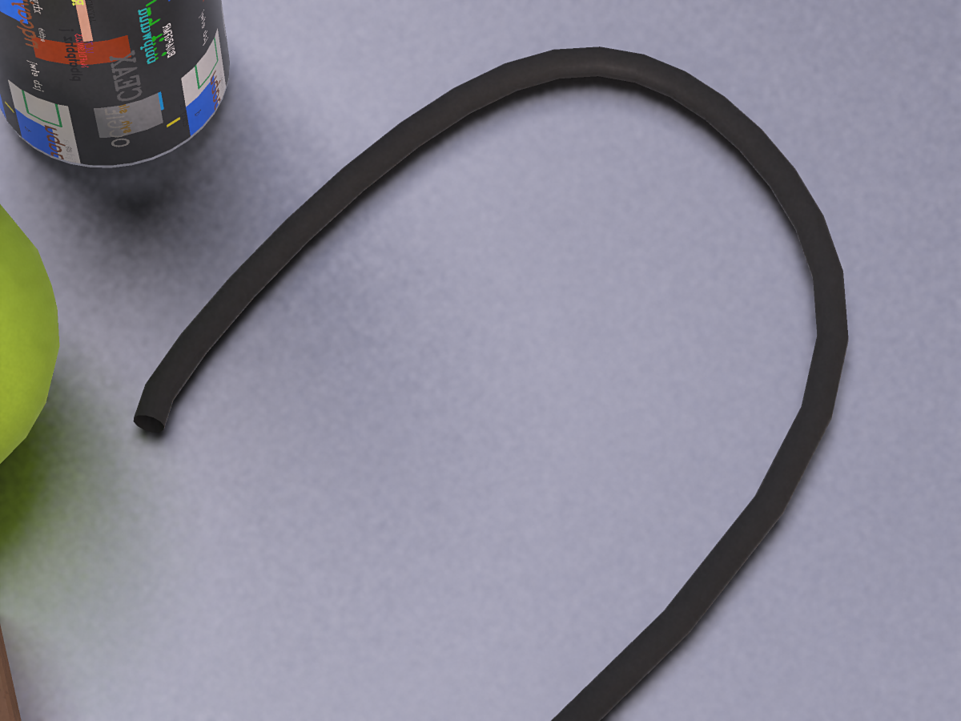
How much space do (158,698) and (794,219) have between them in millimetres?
173

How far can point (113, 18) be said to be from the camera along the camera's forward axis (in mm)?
633

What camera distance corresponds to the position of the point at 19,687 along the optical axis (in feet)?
2.022

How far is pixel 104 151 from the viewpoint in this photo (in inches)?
26.45

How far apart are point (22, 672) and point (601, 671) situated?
0.117 meters

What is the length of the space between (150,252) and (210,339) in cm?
3.0

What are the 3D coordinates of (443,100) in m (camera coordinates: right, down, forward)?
(-0.008, -0.058, 0.682)

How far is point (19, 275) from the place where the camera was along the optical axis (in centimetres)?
60.8

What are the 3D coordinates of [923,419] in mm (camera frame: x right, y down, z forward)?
(93, 12, 646)

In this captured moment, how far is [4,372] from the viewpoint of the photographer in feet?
1.972

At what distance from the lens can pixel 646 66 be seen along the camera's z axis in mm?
686

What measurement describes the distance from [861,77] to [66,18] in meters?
0.182

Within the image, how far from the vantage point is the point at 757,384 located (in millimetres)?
651

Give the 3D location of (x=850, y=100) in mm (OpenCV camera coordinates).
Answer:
(83, -58, 689)

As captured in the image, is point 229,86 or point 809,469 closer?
point 809,469

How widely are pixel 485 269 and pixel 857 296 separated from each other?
3.18 inches

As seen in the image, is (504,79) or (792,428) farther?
(504,79)

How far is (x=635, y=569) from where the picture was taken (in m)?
0.628

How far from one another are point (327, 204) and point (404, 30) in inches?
2.16

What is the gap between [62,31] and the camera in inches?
25.00

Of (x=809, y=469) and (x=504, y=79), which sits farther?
(x=504, y=79)
